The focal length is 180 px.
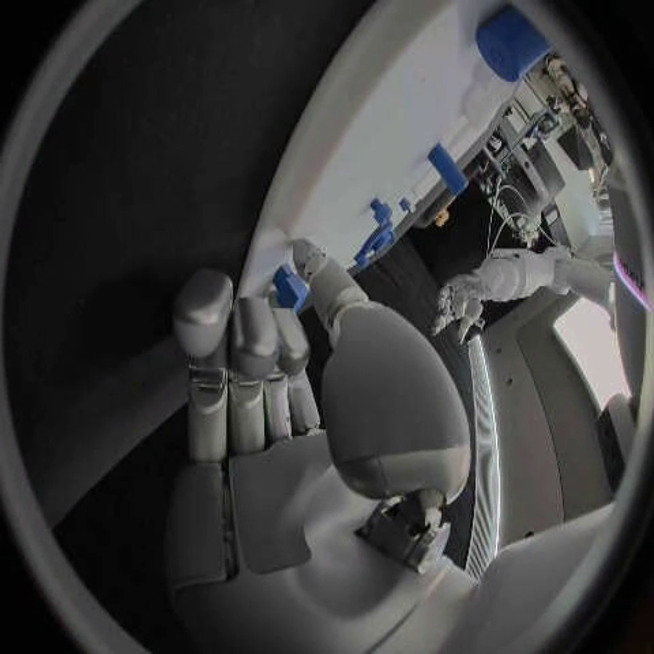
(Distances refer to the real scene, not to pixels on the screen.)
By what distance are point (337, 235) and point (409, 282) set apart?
1.932m

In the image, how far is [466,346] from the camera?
7.316 ft

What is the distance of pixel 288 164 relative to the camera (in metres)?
0.062

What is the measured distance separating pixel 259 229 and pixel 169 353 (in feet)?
0.313

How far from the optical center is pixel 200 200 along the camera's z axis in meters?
0.052

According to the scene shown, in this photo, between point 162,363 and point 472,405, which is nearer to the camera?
point 162,363

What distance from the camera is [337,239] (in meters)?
0.159

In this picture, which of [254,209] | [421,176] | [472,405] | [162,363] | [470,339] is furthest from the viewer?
[470,339]

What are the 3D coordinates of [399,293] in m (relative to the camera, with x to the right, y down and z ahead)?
(0.740, -0.249, 1.634)

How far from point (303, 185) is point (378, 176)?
0.064 m

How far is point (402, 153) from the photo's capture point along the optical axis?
93mm

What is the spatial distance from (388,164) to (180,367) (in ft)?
0.672

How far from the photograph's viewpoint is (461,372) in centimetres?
179.5

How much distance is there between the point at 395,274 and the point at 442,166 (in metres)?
1.766

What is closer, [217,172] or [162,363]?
[217,172]

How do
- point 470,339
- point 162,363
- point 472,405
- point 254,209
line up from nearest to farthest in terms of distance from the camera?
point 254,209
point 162,363
point 472,405
point 470,339

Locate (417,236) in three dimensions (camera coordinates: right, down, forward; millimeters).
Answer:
(1434, -1079, 2406)

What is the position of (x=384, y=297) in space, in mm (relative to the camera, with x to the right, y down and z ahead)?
(525, -192, 1463)

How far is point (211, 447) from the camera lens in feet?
0.231

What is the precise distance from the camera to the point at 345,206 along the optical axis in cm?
11.1

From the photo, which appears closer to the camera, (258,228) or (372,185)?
(258,228)

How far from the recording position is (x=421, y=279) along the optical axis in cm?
203.2
